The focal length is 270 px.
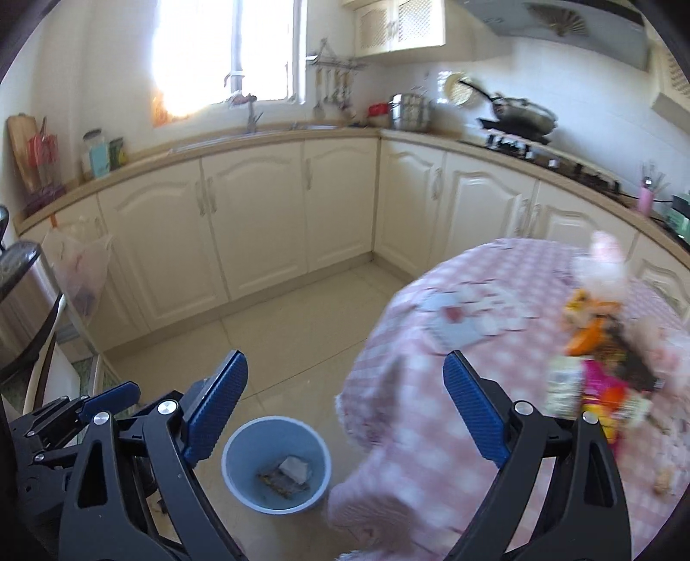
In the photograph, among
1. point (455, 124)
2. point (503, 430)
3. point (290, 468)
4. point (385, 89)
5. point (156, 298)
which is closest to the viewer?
point (503, 430)

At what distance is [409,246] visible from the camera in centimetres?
132.2

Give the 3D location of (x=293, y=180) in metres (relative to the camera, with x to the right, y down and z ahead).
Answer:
(-0.214, -0.428, 1.066)

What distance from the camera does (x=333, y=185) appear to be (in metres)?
1.194

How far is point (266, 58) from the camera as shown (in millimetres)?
1221

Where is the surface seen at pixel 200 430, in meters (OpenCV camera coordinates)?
(-0.045, 0.047, 0.065)

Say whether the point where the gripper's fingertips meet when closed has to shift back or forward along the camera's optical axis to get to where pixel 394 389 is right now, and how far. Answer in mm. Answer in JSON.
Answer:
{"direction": "forward", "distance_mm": 86}

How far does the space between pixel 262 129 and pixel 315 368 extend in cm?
132.9

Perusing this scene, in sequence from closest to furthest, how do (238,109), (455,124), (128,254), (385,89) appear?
(128,254), (238,109), (455,124), (385,89)

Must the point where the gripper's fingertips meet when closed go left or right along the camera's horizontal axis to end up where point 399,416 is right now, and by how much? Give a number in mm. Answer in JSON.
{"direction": "right", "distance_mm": 32}

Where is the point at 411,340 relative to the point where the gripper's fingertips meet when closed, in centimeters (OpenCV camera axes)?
(4.9, 0.8, 6.2)

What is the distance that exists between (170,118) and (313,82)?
91.1cm

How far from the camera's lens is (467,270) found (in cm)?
26.3

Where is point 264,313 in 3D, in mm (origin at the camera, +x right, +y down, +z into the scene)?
(-385, 155, 1239)

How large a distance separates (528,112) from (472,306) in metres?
1.088

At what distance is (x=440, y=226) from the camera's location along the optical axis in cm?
111.1

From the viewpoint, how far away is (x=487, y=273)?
0.259m

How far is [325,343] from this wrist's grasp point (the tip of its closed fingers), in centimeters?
100.2

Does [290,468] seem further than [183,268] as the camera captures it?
No

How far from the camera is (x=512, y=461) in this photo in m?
0.047

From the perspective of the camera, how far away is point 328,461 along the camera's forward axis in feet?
1.534

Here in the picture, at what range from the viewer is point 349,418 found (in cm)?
43.0

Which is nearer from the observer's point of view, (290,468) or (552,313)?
(552,313)

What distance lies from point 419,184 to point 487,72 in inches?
35.53

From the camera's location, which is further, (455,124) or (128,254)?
(455,124)

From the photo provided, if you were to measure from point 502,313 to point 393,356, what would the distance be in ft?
0.346

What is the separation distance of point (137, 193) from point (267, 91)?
1159 mm
